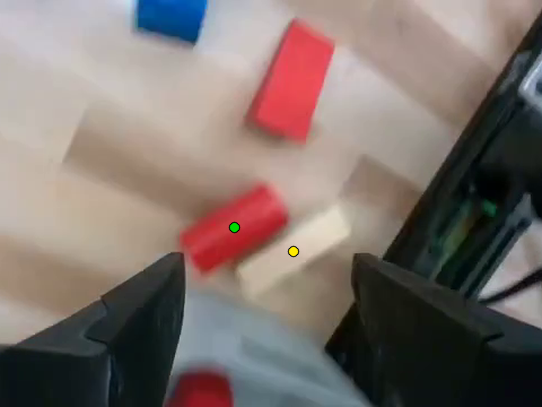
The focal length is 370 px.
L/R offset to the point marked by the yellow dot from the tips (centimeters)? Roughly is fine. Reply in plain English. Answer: Something like 2 centimetres to the right.
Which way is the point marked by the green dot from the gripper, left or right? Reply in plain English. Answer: The point marked by the green dot? left.
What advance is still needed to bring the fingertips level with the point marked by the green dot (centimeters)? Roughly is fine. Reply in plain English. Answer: About 10 centimetres.
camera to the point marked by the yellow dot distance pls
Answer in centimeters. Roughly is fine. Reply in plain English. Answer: Roughly 23 centimetres.
